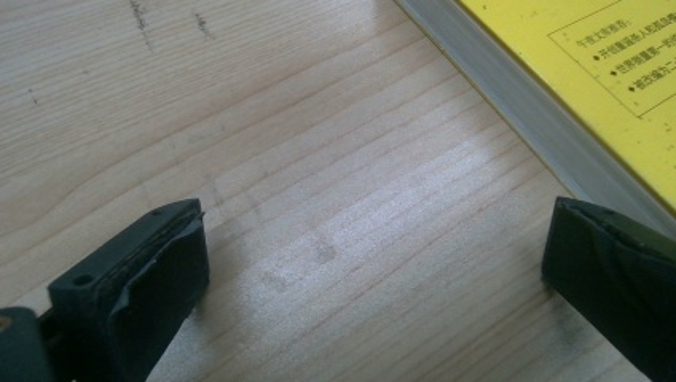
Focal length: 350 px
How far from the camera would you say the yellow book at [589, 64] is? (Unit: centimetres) 9.9 cm, roughly.
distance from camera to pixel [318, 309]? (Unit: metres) The depth is 0.095 m.
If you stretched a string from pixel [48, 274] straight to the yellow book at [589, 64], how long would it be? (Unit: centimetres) About 16.8 cm, straight-line.
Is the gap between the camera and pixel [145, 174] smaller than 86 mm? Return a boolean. False
